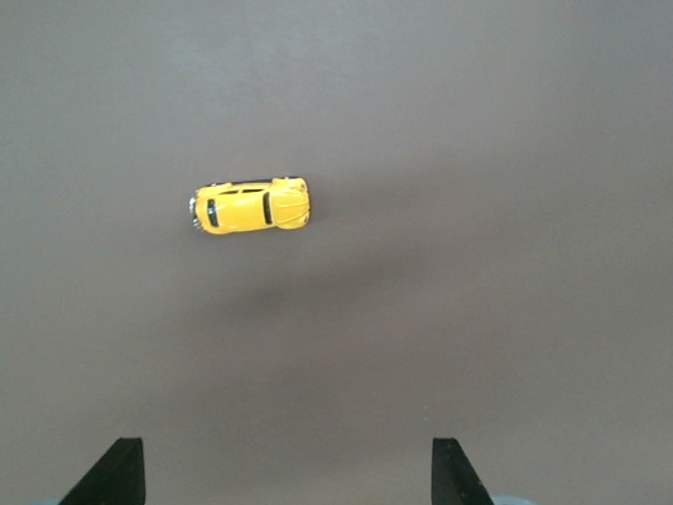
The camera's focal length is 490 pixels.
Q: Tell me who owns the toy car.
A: I can't tell from the photo who owns the toy car.
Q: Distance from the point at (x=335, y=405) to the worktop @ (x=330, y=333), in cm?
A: 8.8 cm
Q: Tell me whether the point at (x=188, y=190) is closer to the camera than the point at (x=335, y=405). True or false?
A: True
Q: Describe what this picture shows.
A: A small toy car lies on a plain, smooth surface, with the dark tips of a gripper visible at the bottom edge.
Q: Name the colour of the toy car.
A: The toy car is yellow.
